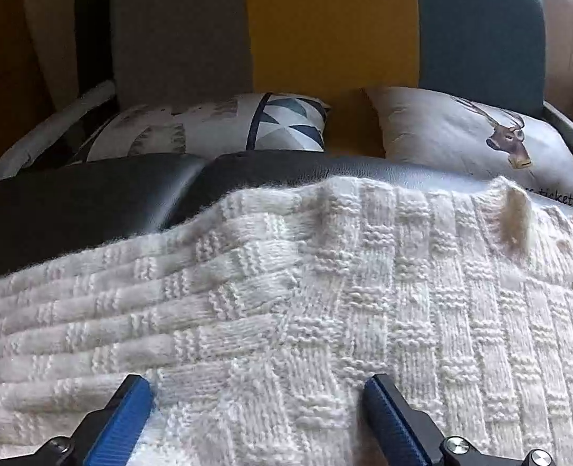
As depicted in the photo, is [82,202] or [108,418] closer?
[108,418]

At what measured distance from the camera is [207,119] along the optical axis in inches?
21.65

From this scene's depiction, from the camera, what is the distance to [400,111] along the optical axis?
0.573m

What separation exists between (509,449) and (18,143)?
0.783 m

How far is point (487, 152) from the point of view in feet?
1.633

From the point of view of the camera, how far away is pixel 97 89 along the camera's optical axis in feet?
2.277

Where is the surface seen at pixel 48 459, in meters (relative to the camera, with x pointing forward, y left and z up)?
(0.048, 0.058, -0.053)

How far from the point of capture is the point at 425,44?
602mm

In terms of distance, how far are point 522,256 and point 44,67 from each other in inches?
60.33

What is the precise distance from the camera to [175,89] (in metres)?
0.736

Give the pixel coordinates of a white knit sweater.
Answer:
(309, 342)

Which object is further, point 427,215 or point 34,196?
point 34,196

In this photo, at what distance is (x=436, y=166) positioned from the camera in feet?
1.654

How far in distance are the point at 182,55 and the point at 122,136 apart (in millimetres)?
299

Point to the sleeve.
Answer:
[45, 331]

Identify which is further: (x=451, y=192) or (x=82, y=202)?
(x=82, y=202)

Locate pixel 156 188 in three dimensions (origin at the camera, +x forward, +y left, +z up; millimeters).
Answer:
(251, 106, 39)

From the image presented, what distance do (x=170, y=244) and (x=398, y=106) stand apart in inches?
22.65

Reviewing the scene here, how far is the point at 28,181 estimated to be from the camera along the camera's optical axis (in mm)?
300

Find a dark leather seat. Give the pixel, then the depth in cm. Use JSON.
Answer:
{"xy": [56, 204], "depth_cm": 24.9}
